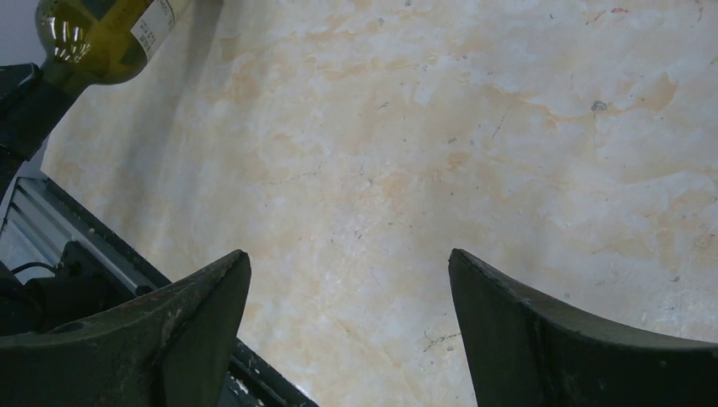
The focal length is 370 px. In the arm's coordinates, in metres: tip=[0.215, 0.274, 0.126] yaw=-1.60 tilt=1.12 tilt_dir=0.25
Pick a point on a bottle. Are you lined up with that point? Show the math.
Bottle: pixel (103, 36)
Going straight down, the gripper lands at: (433, 262)
Offset right in the picture: about -0.207 m
Offset up in the picture: about 0.164 m
Picture right, in the arm's axes = (cos(yaw), sin(yaw)) = (cos(-1.60), sin(-1.60)) = (-0.029, -1.000)
Picture up, in the arm's axes = (-sin(yaw), cos(yaw)) = (1.000, -0.029)
Move = offset right * picture right + offset up * picture up = -0.207 * (-0.029, -1.000) + 0.164 * (1.000, -0.029) = (0.170, 0.202) m
Target = tip + move = (0.215, 0.274) + (0.170, 0.202) = (0.385, 0.476) m
Distance to move = sqrt(0.170^2 + 0.202^2) = 0.264 m
Lined up (within 0.02 m)? 0.264 >= 0.02, so no
